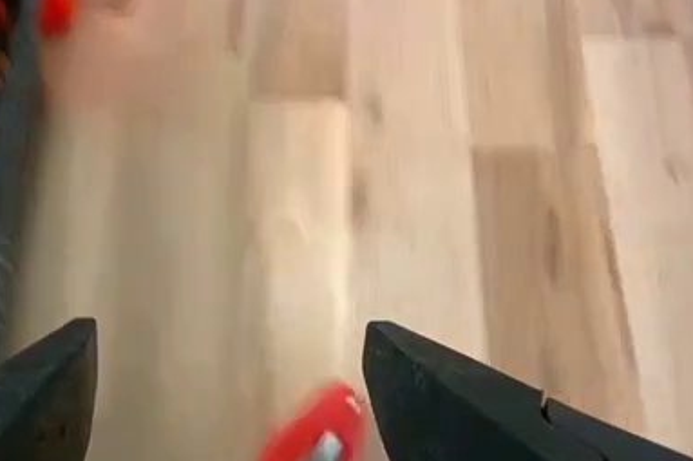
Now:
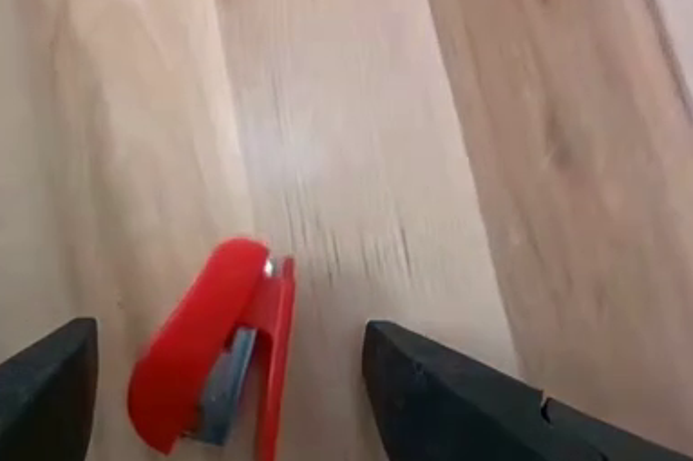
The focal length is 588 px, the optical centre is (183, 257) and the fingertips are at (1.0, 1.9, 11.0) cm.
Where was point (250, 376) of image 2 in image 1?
out of view
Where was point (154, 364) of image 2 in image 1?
[272, 449]
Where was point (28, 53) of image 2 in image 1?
[228, 243]
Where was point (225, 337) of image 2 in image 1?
[316, 434]
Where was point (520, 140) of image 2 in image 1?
[522, 361]
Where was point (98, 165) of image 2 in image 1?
[258, 320]
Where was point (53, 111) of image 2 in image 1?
[236, 281]
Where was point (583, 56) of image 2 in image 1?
[571, 319]
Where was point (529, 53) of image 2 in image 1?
[537, 308]
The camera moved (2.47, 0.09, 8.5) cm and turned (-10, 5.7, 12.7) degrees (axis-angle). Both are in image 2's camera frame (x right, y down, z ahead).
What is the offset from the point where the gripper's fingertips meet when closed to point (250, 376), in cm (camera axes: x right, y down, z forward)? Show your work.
Match in image 1: out of view, so can't triangulate
Depth ≈ 11.6 cm
Right of the camera = (x − centre x) × depth / focal length = (250 − 183) × 11.6 / 588 = 1.3 cm
Down from the camera = (y − centre y) × depth / focal length = (376 − 257) × 11.6 / 588 = 2.3 cm
From the fingertips = (right, down, depth) − fingertips = (1.3, 2.3, 11.6) − (1.0, 1.9, 11.0) = (0.3, 0.4, 0.6) cm
Between the fingers? yes
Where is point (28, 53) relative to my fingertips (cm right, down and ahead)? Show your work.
Match in image 1: (228, 243)
Lens distortion: small
Corrected for the turn = (228, 243) rotated by (10, -5.7, -12.7) degrees = (154, 136)
Disparity in x = 154 − 28 = 126 px
Pixels from centre = 154 − 183 = -29 px
Depth = (focal length × move right − pixels from centre × move ahead) / disparity = (588 × 2.47 − (-29) × 8.5) / 126 = (1452.36 − (-246.5)) / 126 = 1698.86 / 126 = 13.5 cm
Right of the camera = (x − centre x) × depth / focal length = (28 − 183) × 13.5 / 588 = -3.6 cm
Down from the camera = (y − centre y) × depth / focal length = (53 − 257) × 13.5 / 588 = -4.7 cm
From the fingertips = (right, down, depth) − fingertips = (-3.6, -4.7, 13.5) − (1.0, 1.9, 11.0) = (-4.6, -6.6, 2.5) cm
Between the fingers? no
